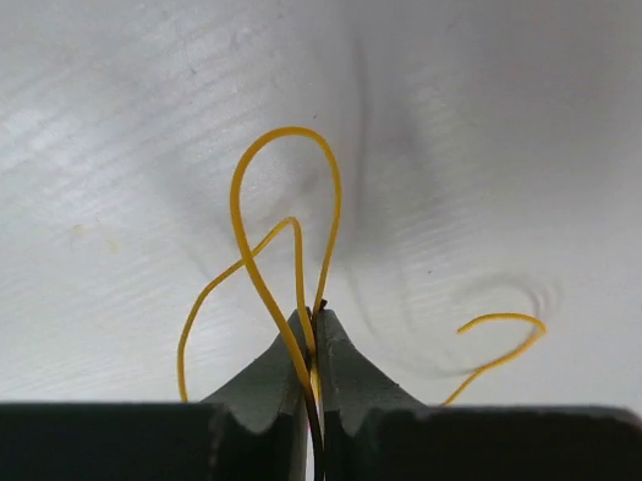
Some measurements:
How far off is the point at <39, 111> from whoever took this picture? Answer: roughly 12.6 centimeters
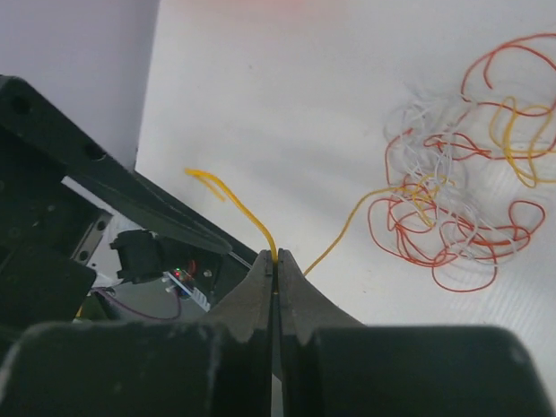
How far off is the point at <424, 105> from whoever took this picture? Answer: roughly 38.3 centimeters
